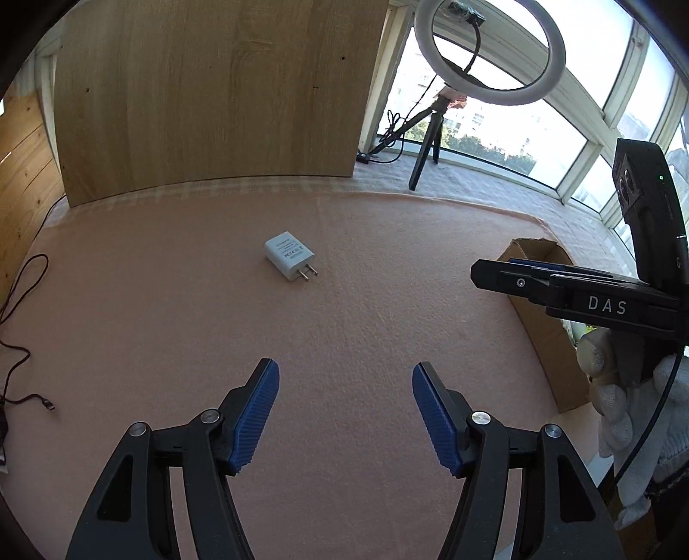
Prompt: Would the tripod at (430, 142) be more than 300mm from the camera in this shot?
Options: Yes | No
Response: Yes

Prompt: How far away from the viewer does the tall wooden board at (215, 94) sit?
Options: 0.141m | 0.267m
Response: 0.267m

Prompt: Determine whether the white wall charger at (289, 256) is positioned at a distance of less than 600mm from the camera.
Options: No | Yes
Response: Yes

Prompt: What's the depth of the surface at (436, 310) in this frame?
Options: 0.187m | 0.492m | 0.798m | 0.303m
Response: 0.303m

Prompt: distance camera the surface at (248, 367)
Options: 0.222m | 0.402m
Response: 0.222m

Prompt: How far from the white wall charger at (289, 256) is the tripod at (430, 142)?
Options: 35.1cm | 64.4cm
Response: 35.1cm

